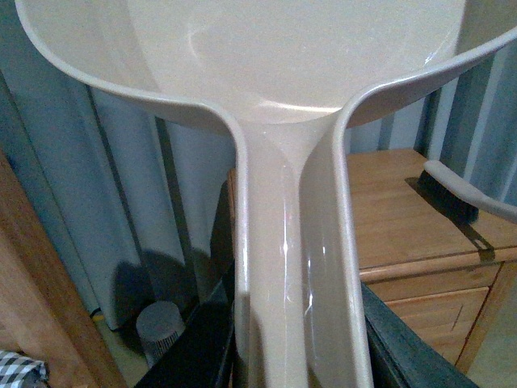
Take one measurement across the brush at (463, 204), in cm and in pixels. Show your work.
Actual span ≈ 6.3 cm
Edges: (456, 217), (474, 186)
Apparent span = sqrt((474 - 456)^2 + (217 - 186)^2) = 36 px
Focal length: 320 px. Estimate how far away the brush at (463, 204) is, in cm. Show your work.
Distance = focal length * actual span / apparent span = 320 * 6.3 / 36 = 56.0 cm
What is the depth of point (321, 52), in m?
0.17
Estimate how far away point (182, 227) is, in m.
0.85
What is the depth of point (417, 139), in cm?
85.5
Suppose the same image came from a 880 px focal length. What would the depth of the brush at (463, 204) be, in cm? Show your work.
Distance = focal length * actual span / apparent span = 880 * 6.3 / 36 = 154.0 cm
